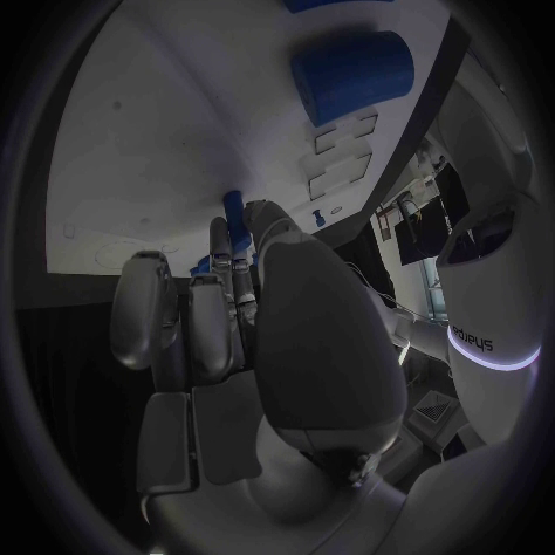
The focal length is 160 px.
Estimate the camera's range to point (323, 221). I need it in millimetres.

224

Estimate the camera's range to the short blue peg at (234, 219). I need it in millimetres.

117

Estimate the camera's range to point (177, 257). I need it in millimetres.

194

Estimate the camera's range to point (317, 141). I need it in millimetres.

99

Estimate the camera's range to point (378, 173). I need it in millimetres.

197

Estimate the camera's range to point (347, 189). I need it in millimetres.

198

